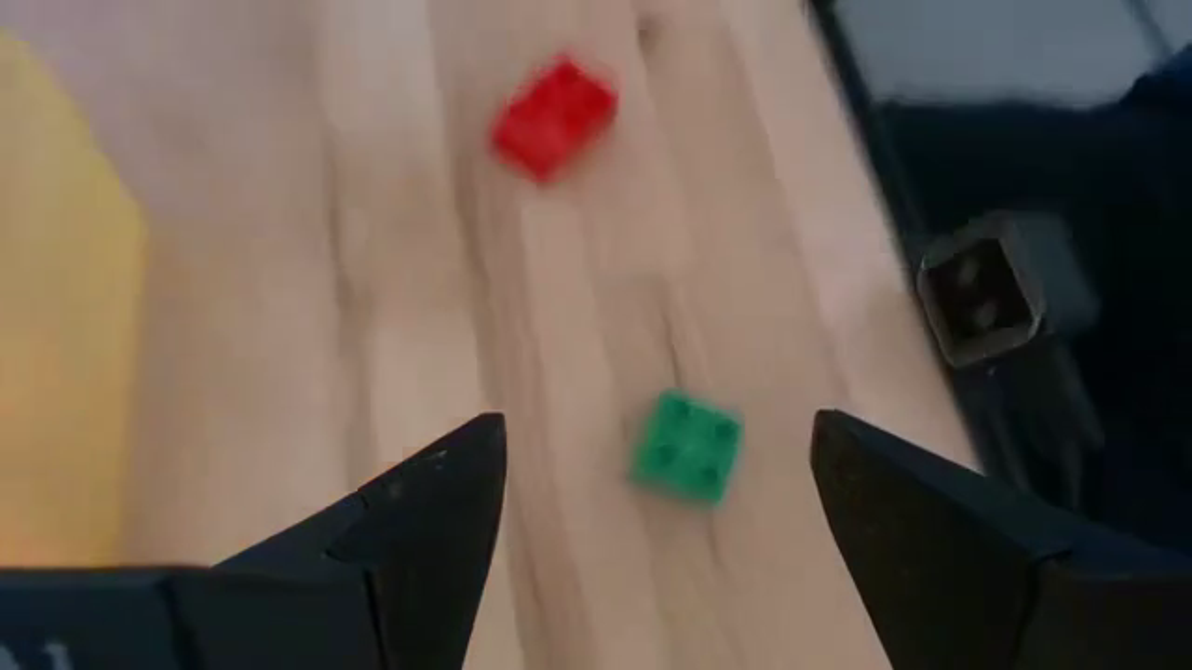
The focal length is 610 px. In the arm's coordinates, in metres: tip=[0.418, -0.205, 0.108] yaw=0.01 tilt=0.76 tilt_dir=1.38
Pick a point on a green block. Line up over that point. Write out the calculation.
Green block: pixel (684, 458)
Spot straight below the gripper: (576, 513)
Error right in the image: about 0.033 m
Error up in the image: about 0.016 m
Image right, in the arm's axes = (cos(yaw), sin(yaw)) = (cos(0.01), sin(0.01)) = (1.000, 0.010)
Image up, in the arm's axes = (-sin(yaw), cos(yaw)) = (-0.010, 1.000)
Move = error right * image right + error up * image up = 0.033 * (1.000, 0.010) + 0.016 * (-0.010, 1.000) = (0.033, 0.016) m
Goal = tip + move = (0.418, -0.205) + (0.033, 0.016) = (0.451, -0.189) m
Distance to move = sqrt(0.033^2 + 0.016^2) = 0.037 m
Lined up before moving (within 0.02 m)? 0.037 >= 0.02, so no
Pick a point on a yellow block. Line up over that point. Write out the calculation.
Yellow block: pixel (71, 231)
Spot straight below the gripper: (576, 513)
Error right in the image: about -0.149 m
Error up in the image: about 0.069 m
Image right, in the arm's axes = (cos(yaw), sin(yaw)) = (cos(0.01), sin(0.01)) = (1.000, 0.010)
Image up, in the arm's axes = (-sin(yaw), cos(yaw)) = (-0.010, 1.000)
Move = error right * image right + error up * image up = -0.149 * (1.000, 0.010) + 0.069 * (-0.010, 1.000) = (-0.150, 0.068) m
Goal = tip + move = (0.418, -0.205) + (-0.150, 0.068) = (0.268, -0.137) m
Distance to move = sqrt((-0.150)^2 + 0.068^2) = 0.165 m
Lined up before moving (within 0.02 m)? 0.165 >= 0.02, so no
